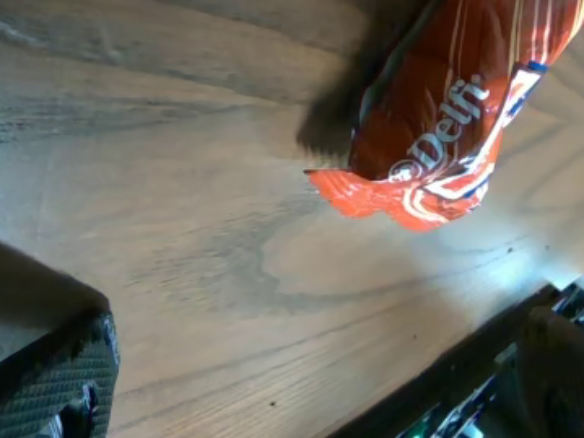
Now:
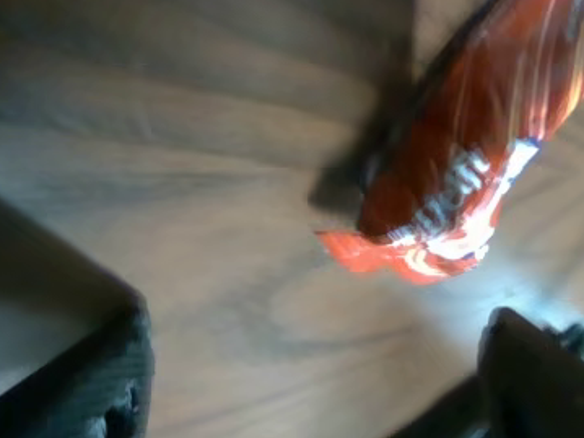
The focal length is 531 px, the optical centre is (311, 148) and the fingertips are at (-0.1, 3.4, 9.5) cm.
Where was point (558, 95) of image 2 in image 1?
[562, 15]
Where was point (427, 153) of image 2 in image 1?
[421, 83]
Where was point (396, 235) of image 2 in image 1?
[390, 170]
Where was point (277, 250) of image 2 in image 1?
[265, 192]
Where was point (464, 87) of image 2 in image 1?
[461, 9]
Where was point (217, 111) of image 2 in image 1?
[188, 28]
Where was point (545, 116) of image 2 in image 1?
[548, 38]
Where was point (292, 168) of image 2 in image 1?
[277, 100]
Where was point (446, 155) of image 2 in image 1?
[442, 84]
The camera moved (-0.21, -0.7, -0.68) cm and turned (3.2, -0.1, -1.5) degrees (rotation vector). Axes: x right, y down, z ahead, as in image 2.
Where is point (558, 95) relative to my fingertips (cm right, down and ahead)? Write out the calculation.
Same point in image 1: (562, 15)
Lens distortion: small
With the camera's turn undone = (562, 15) rotated by (-3.2, 0.1, 1.5) degrees = (563, 53)
Parallax in y = 53 - 95 = -42 px
Pixels from centre = 53 - 148 = -95 px
Depth = (focal length * move down - pixels from centre * move ahead) / parallax = (531 * (-0.7) - (-95) * (-0.68)) / (-42) = (-371.7 - 64.6) / (-42) = -436.3 / (-42) = 10.4 cm
Right of the camera = (x - centre x) * depth / focal length = (558 - 311) * 10.4 / 531 = 4.8 cm
Down from the camera = (y - centre y) * depth / focal length = (95 - 148) * 10.4 / 531 = -1.0 cm
From the fingertips = (right, down, depth) - fingertips = (4.8, -1.0, 10.4) - (-0.1, 3.4, 9.5) = (4.9, -4.4, 0.9) cm
If I closed now, would that point be between the fingertips? no
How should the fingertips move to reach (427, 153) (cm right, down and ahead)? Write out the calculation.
Same point in image 1: (421, 83)
Lens distortion: small
With the camera's turn undone = (421, 83) rotated by (-3.2, 0.1, 1.5) degrees = (423, 116)
Parallax in y = 116 - 153 = -37 px
Pixels from centre = 116 - 148 = -32 px
Depth = (focal length * move down - pixels from centre * move ahead) / parallax = (531 * (-0.7) - (-32) * (-0.68)) / (-37) = (-371.7 - 21.76) / (-37) = -393.46 / (-37) = 10.6 cm
Right of the camera = (x - centre x) * depth / focal length = (427 - 311) * 10.6 / 531 = 2.3 cm
Down from the camera = (y - centre y) * depth / focal length = (153 - 148) * 10.6 / 531 = 0.1 cm
From the fingertips = (right, down, depth) - fingertips = (2.3, 0.1, 10.6) - (-0.1, 3.4, 9.5) = (2.4, -3.3, 1.1) cm
If I closed now, would that point be between the fingertips? no
